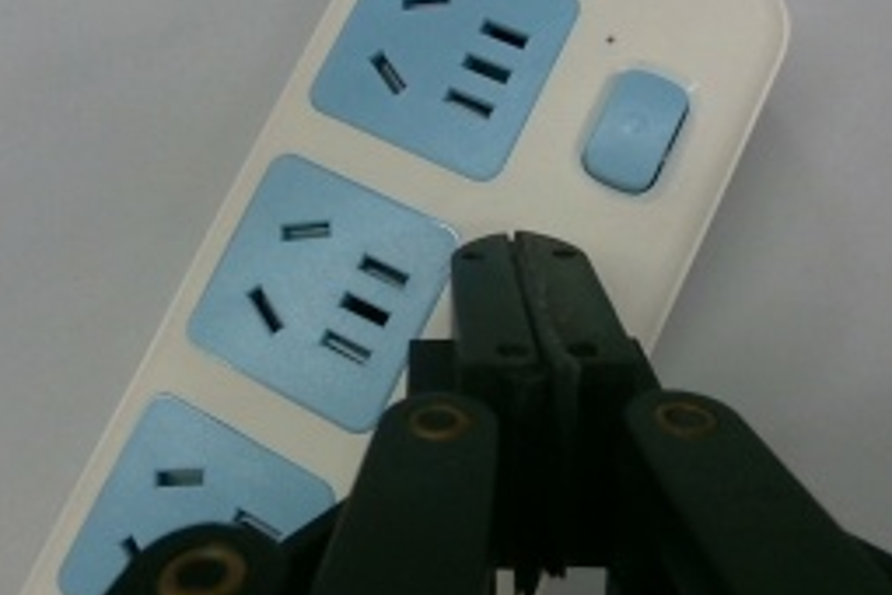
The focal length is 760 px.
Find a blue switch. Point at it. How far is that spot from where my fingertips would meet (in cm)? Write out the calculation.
Where the fingertips would meet: pixel (516, 296), depth ~ 11.4 cm
Blue switch: pixel (631, 127), depth ~ 11.4 cm
Ahead = object depth - fingertip depth = 11.4 - 11.4 = 0.0 cm
Right of the fingertips ~ 1.7 cm
Down from the fingertips ~ -2.5 cm
Total distance = sqrt(ahead**2 + right**2 + down**2) = sqrt(0.0**2 + 1.7**2 + (-2.5)**2) = 3.0 cm
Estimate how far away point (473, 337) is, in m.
0.080
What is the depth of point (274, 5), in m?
0.163
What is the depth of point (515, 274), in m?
0.092
